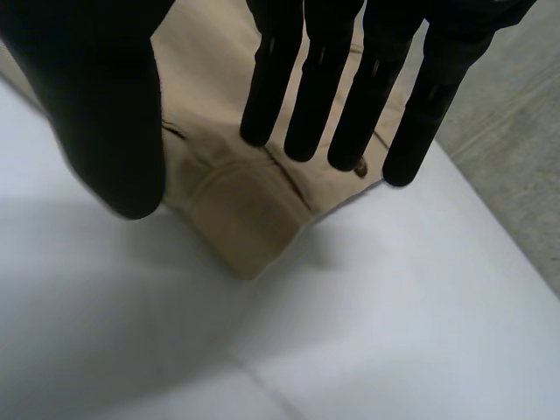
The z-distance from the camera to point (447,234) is 13.2 inches.
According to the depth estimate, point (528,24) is 19.8 inches from the camera.
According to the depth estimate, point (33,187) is 5.2 inches from the camera.
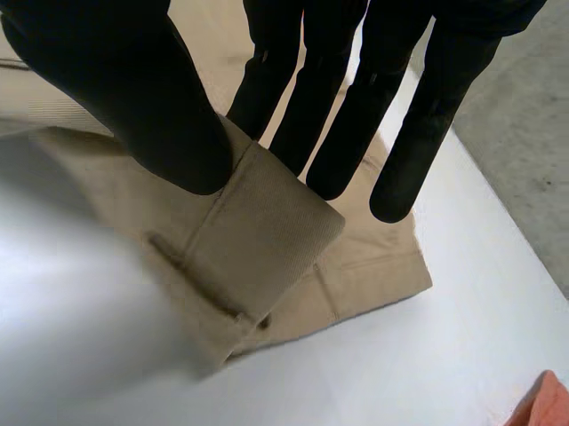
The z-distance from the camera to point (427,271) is 14.9 inches.
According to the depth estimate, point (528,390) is 15.1 inches from the camera.
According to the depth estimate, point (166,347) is 8.1 inches from the camera.
